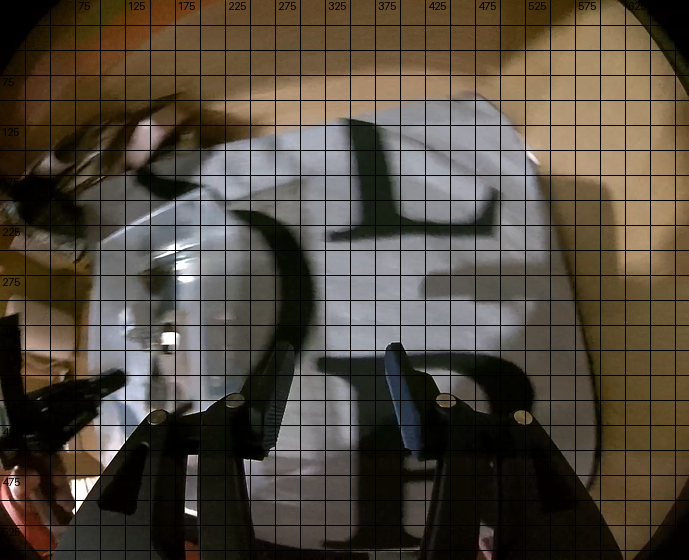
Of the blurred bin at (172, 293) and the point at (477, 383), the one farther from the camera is the blurred bin at (172, 293).
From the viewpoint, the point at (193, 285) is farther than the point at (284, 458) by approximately 0.07 meters.
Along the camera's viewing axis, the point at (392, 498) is 0.15 meters out.
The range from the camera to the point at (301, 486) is 0.17 meters.
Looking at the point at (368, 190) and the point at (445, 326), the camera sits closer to the point at (445, 326).
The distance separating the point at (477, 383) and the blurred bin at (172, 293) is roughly 0.30 meters.
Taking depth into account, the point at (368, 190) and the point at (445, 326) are 0.14 meters apart.
